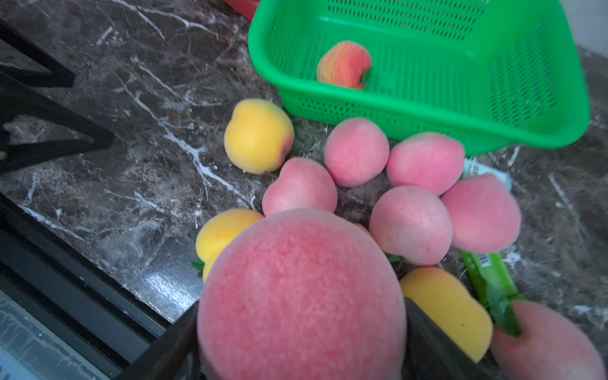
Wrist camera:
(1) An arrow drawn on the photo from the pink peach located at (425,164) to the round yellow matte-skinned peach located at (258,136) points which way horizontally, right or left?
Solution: left
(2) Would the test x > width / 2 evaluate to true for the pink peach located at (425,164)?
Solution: yes
